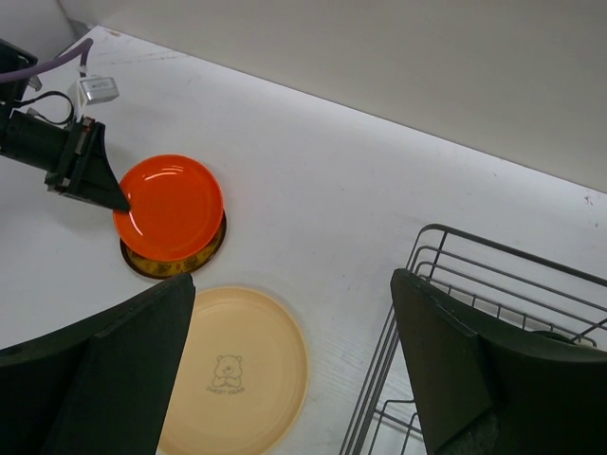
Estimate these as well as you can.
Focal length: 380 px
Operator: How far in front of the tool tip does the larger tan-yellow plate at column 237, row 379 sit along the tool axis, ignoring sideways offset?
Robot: Roughly 7cm.
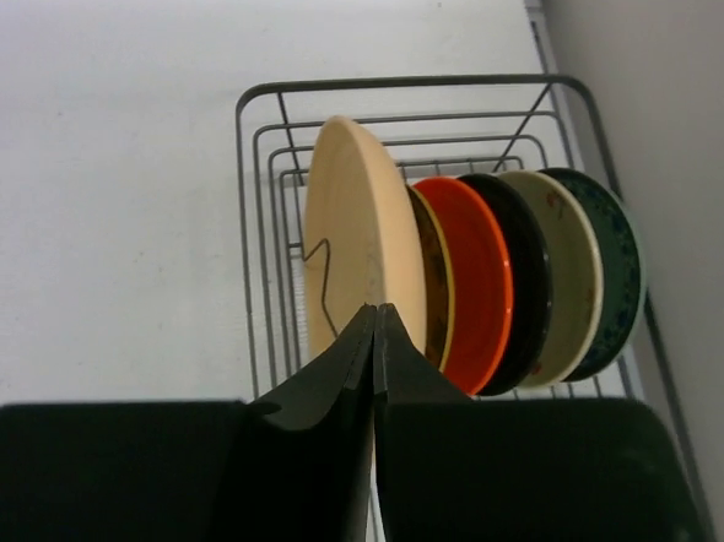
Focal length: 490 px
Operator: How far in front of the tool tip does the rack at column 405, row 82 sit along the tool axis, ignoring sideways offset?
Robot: Roughly 24cm.
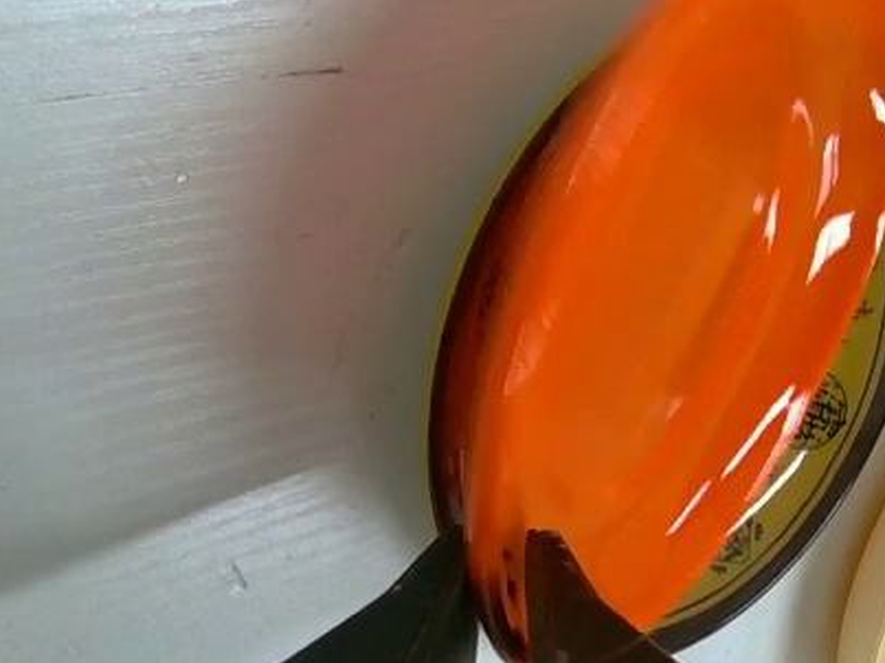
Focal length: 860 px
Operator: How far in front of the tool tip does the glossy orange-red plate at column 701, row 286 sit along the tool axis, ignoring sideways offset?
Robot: Roughly 6cm.
